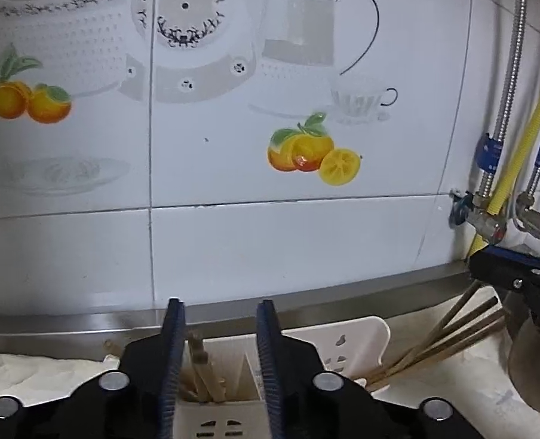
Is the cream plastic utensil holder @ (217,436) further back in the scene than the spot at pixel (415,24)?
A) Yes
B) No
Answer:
B)
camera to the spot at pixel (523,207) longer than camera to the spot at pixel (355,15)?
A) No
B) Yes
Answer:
B)
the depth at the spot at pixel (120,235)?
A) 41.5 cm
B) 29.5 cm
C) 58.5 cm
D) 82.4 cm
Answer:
B)
